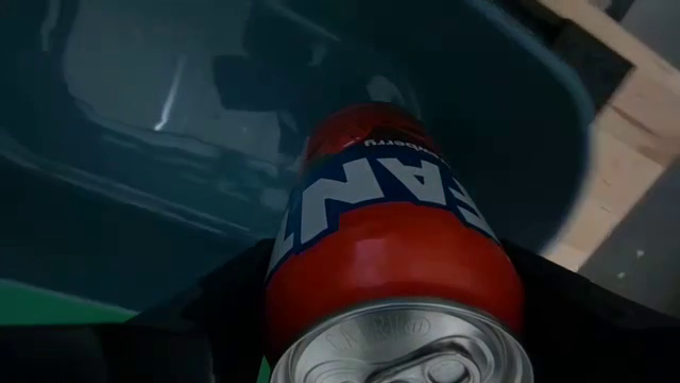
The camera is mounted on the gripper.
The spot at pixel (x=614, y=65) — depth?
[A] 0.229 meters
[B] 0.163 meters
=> [A]
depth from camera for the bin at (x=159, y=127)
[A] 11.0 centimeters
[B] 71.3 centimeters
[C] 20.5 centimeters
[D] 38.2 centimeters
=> [C]
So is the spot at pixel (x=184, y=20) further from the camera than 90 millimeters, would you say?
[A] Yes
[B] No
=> [A]
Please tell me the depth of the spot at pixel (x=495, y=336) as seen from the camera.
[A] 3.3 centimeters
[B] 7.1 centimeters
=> [B]
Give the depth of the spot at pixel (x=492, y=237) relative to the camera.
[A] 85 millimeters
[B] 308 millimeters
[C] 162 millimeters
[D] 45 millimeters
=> [A]
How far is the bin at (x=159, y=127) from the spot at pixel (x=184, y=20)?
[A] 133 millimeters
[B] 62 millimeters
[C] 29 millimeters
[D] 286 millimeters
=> [B]
